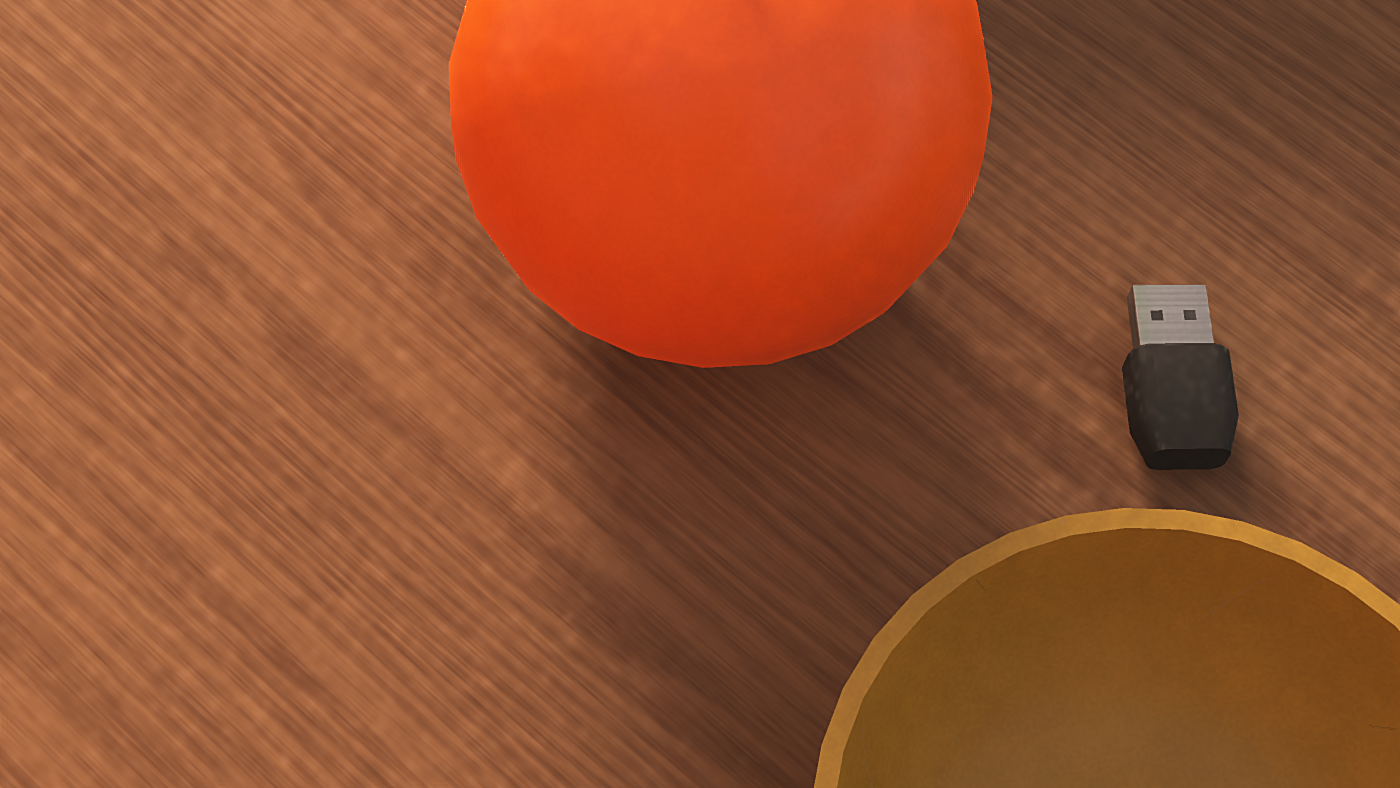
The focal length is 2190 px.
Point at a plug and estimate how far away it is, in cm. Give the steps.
Position in the image: (1178, 380)
Endpoints: (1167, 284), (1189, 469)
Apparent size = sqrt((1189 - 1167)^2 + (469 - 284)^2) = 186 px
Actual size: about 3.1 cm
Distance from the camera = focal length * actual size / apparent size = 2190 * 3.1 / 186 = 36.5 cm
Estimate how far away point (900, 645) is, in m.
0.30
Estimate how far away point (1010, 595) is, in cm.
31.1
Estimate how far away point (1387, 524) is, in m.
0.34
